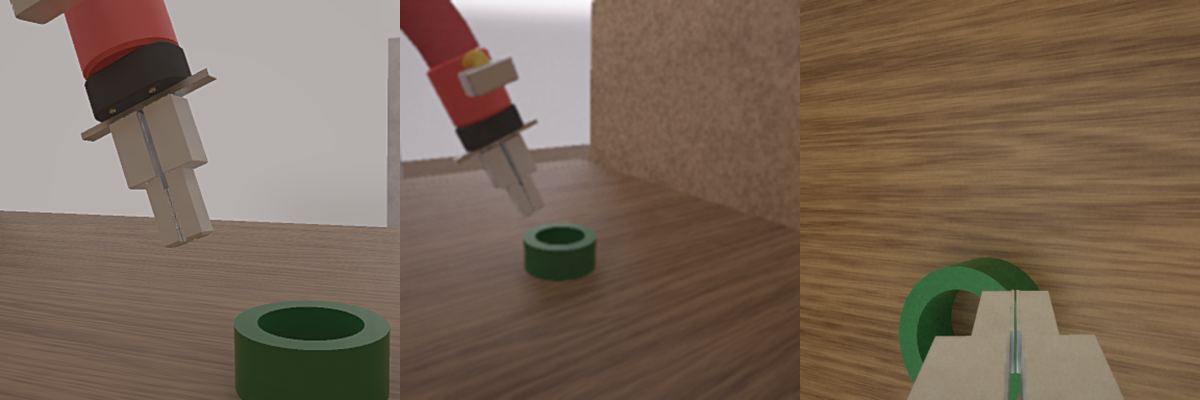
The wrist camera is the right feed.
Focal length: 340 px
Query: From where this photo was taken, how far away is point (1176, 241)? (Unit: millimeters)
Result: 233 mm
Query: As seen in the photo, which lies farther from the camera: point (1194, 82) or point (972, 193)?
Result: point (972, 193)
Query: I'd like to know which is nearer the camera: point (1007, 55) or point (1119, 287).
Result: point (1119, 287)
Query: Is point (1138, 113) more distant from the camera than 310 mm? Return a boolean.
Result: false
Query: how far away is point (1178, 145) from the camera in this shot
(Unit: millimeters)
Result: 233 mm
